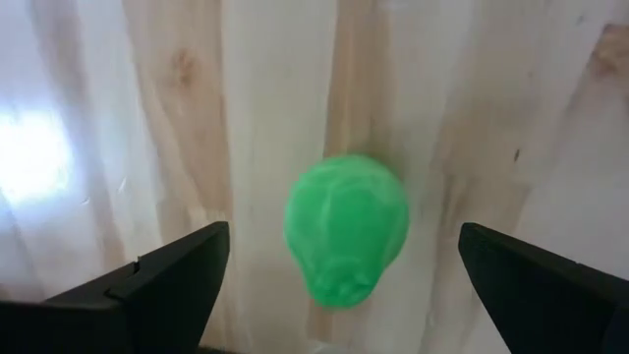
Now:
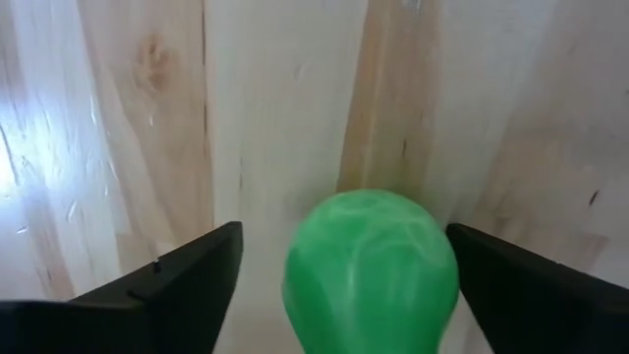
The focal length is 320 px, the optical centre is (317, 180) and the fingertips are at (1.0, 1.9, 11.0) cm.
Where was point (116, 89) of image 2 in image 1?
[155, 90]
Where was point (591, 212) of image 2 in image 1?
[516, 167]
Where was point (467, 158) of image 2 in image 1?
[419, 129]
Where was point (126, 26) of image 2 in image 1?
[162, 42]
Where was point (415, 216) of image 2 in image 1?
[373, 171]
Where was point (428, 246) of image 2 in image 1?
[379, 189]
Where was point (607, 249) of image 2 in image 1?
[532, 195]
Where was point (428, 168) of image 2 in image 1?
[392, 138]
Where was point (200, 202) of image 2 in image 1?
[221, 174]
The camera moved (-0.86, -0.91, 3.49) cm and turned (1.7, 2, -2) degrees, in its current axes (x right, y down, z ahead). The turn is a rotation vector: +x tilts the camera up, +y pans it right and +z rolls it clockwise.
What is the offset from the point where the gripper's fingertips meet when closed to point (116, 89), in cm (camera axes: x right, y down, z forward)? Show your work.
In image 1: (155, 90)
Lens distortion: small
Without the rotation = (155, 90) rotated by (-1.7, -2, 2) degrees = (145, 93)
Shift in x = 145 - 116 = 29 px
Pixels from centre = 145 - 317 = -172 px
Depth = (focal length * move right - pixels from centre * move ahead) / shift = (320 * (-0.86) - (-172) * 3.49) / 29 = (-275.2 - (-600.28)) / 29 = 325.08 / 29 = 11.2 cm
Right of the camera = (x - centre x) * depth / focal length = (116 - 317) * 11.2 / 320 = -7.0 cm
Down from the camera = (y - centre y) * depth / focal length = (89 - 180) * 11.2 / 320 = -3.2 cm
Offset = (right, down, depth) - fingertips = (-7.0, -3.2, 11.2) - (1.0, 1.9, 11.0) = (-8.0, -5.1, 0.2) cm
Would closing now pinch that exact spot? no
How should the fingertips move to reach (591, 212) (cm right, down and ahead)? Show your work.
In image 1: (516, 167)
Lens distortion: small
Without the rotation = (516, 167) rotated by (-1.7, -2, 2) degrees = (501, 183)
Shift in x = 501 - 591 = -90 px
Pixels from centre = 501 - 317 = 184 px
Depth = (focal length * move right - pixels from centre * move ahead) / shift = (320 * (-0.86) - 184 * 3.49) / (-90) = (-275.2 - 642.16) / (-90) = -917.36 / (-90) = 10.2 cm
Right of the camera ≈ 8.9 cm
Down from the camera ≈ 1.0 cm
Offset = (right, down, depth) - fingertips = (8.9, 1.0, 10.2) - (1.0, 1.9, 11.0) = (7.9, -0.9, -0.8) cm
Would closing now pinch that exact spot? no
